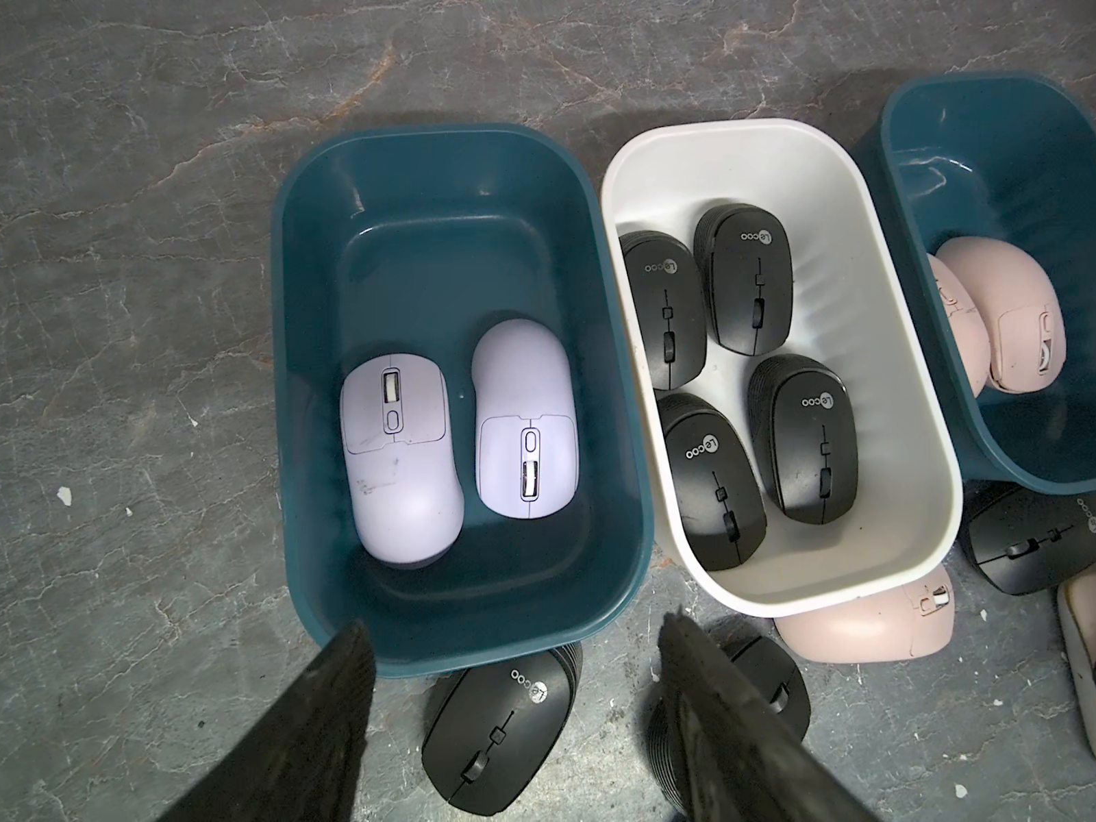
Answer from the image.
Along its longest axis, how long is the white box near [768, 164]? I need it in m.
0.251
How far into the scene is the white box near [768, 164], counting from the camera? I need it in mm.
293
